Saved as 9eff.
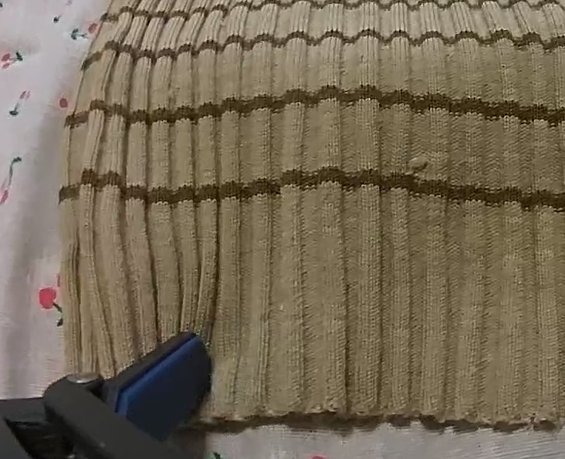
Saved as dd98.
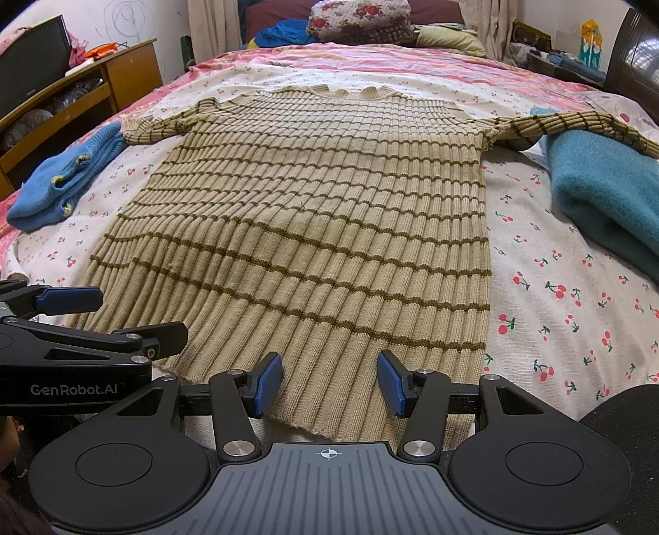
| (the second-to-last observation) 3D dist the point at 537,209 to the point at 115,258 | 5 inches. |
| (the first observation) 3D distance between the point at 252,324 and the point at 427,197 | 2 inches. |
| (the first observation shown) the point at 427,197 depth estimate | 6 inches. |
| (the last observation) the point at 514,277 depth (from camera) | 8 inches. |
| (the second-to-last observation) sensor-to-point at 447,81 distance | 7 inches. |
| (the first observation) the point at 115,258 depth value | 6 inches. |
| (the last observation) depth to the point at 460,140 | 11 inches. |
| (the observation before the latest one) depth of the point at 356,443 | 5 inches. |
